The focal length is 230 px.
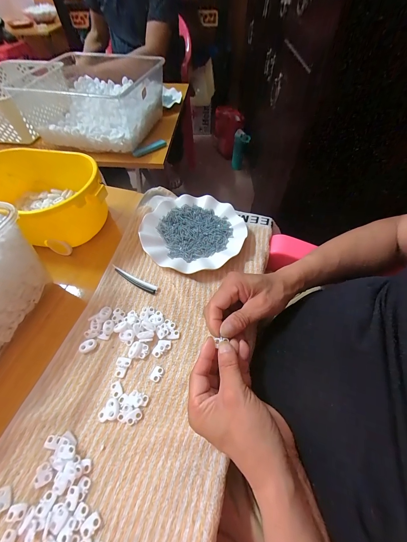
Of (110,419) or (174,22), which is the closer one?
(110,419)

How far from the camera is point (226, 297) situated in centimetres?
27.8

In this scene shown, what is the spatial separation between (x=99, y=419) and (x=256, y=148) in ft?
5.58

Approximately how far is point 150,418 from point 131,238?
0.29 metres

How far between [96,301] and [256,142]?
1567mm

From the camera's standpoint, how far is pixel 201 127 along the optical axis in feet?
5.75

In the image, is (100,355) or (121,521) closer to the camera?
(121,521)

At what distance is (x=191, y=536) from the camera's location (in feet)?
0.70

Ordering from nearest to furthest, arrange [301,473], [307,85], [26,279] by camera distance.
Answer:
[301,473]
[26,279]
[307,85]

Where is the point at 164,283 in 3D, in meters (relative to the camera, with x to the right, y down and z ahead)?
(-0.064, 0.020, 0.373)

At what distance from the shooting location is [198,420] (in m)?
0.23

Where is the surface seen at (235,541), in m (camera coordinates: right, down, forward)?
(0.035, 0.301, 0.255)

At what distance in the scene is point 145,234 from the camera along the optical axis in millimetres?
406

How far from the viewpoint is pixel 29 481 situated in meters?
0.24

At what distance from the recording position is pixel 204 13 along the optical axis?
1216mm

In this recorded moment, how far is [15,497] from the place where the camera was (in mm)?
231

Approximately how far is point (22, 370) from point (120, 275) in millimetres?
200

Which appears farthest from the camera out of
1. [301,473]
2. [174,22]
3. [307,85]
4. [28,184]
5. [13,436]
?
[174,22]

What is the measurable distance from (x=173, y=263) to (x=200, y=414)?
221mm

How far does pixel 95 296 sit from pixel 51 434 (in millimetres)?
178

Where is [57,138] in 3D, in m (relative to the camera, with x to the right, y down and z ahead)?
(-0.369, -0.335, 0.578)

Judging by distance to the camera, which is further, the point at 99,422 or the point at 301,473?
the point at 99,422

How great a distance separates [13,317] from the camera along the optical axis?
0.31 m
